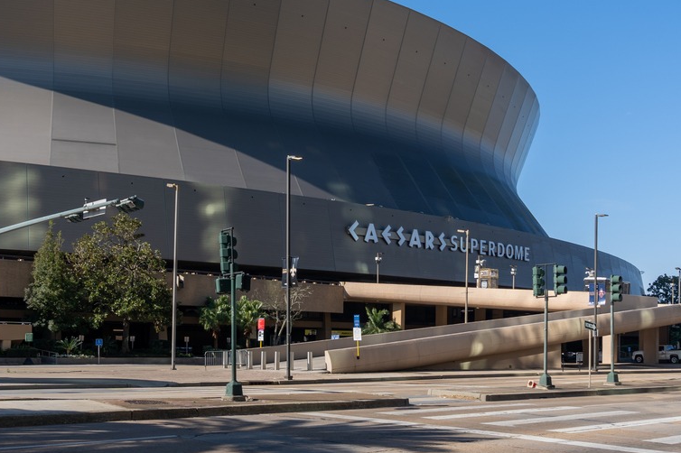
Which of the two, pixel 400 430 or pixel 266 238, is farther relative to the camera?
pixel 266 238

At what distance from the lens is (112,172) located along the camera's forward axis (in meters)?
60.6

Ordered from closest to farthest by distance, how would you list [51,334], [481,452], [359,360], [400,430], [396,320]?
1. [481,452]
2. [400,430]
3. [359,360]
4. [51,334]
5. [396,320]

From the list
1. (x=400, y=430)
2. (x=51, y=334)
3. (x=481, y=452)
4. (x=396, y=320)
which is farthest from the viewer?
(x=396, y=320)

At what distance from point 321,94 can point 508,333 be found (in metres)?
33.3

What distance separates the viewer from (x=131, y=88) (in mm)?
68498

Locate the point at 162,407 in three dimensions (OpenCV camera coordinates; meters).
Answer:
(-3.77, 3.83, 19.34)

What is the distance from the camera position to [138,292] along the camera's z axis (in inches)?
2123

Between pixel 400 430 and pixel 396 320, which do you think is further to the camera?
pixel 396 320

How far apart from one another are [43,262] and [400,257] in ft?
99.7

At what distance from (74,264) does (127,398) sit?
32965mm

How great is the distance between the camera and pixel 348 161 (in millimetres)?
76440

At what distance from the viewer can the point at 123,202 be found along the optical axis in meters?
29.5

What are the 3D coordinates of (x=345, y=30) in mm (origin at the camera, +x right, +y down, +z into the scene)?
(406, -16529, 76943)

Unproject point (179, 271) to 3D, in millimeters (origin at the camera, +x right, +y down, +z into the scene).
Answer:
(-11273, 3126, 63724)

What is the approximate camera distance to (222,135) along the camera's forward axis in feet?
229

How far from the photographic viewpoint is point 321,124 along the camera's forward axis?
256ft

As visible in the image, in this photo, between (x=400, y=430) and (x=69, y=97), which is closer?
(x=400, y=430)

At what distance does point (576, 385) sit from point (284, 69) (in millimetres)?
46639

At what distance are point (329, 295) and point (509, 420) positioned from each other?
48.2m

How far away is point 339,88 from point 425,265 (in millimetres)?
17131

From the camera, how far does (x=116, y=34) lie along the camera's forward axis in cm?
6761

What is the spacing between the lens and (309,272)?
6977cm
